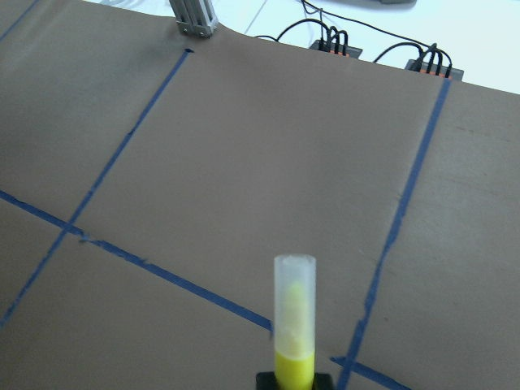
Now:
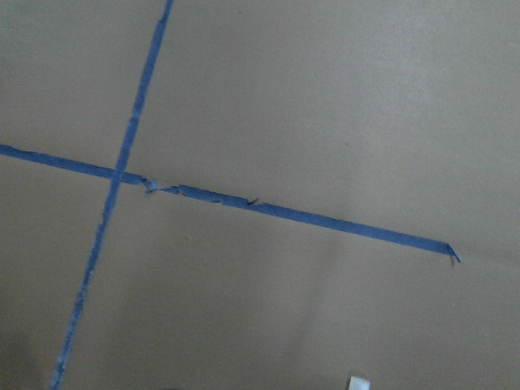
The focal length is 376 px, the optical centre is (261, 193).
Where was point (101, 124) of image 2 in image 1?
[70, 192]
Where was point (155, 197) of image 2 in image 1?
[85, 245]
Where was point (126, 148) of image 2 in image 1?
[79, 210]
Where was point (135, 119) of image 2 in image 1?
[91, 192]
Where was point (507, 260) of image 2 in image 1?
[312, 343]
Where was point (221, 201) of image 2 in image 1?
[123, 256]
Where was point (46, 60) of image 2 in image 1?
[56, 148]
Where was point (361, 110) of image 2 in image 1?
[236, 210]
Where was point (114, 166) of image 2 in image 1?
[67, 220]
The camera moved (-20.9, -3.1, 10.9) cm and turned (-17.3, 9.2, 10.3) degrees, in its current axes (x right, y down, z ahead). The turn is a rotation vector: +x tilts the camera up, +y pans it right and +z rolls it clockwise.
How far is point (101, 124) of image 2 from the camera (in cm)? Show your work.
Same point in image 1: (70, 192)
Lens distortion: small
Without the rotation = (70, 192) rotated by (17.3, -9.2, -10.3) degrees = (-30, 115)
Parallax in x = -30 - 101 = -131 px
Pixels from centre = -30 - 261 = -291 px
Depth = (focal length * move right - pixels from centre * move ahead) / parallax = (376 * (-20.9) - (-291) * 10.9) / (-131) = (-7858.4 - (-3171.9)) / (-131) = -4686.5 / (-131) = 35.8 cm
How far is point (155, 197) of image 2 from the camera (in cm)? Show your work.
Same point in image 1: (85, 245)
Lens distortion: small
Without the rotation = (85, 245) rotated by (17.3, -9.2, -10.3) degrees = (10, 170)
Parallax in x = 10 - 155 = -145 px
Pixels from centre = 10 - 261 = -251 px
Depth = (focal length * move right - pixels from centre * move ahead) / parallax = (376 * (-20.9) - (-251) * 10.9) / (-145) = (-7858.4 - (-2735.9)) / (-145) = -5122.5 / (-145) = 35.3 cm
